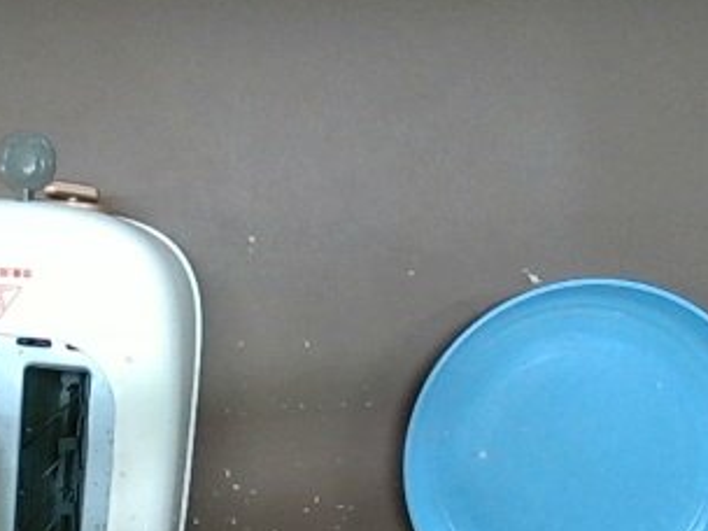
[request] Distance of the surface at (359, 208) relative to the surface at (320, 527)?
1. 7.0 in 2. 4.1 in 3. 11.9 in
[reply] 1
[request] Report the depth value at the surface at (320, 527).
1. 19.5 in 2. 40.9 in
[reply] 1
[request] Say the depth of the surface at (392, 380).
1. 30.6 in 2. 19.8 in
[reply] 2
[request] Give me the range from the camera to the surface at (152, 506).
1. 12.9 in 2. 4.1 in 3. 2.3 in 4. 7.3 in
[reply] 1
